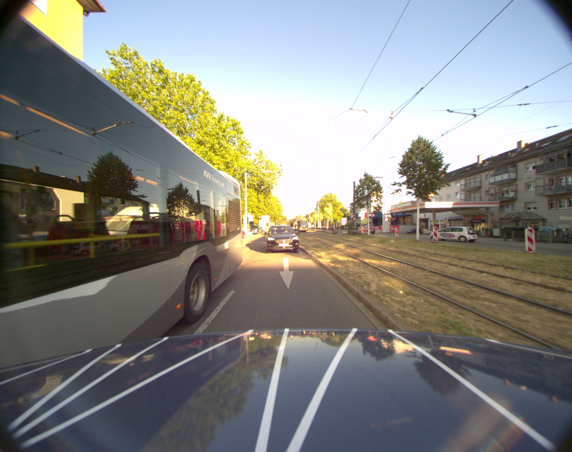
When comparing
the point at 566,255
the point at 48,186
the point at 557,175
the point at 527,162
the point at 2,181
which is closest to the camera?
the point at 2,181

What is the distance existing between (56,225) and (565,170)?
44702 mm

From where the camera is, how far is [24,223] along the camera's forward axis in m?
2.35

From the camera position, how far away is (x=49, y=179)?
119 inches

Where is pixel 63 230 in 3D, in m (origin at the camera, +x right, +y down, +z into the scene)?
(-3.56, 0.04, 3.20)

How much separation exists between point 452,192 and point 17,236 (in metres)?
58.0

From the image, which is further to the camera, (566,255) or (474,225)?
(474,225)

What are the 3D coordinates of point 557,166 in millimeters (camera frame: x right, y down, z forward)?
(34273, -7771, 25423)

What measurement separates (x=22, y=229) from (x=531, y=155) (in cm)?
4863

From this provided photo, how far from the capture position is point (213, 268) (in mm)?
4018

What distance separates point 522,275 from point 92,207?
11928 millimetres

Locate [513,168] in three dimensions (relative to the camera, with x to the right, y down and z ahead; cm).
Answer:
(3553, -942, 3158)

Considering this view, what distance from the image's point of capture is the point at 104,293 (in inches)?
66.1

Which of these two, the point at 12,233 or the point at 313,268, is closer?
the point at 12,233

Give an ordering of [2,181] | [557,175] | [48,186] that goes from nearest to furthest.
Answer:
[2,181] < [48,186] < [557,175]

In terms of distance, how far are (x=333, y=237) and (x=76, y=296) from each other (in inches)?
1038

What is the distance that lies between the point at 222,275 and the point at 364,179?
2485cm

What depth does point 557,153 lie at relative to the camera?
25932 millimetres

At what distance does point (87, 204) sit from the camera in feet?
13.1

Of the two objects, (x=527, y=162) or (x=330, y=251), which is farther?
(x=527, y=162)

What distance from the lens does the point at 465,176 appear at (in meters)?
40.1

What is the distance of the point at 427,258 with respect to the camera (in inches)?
398

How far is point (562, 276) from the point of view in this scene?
633 cm
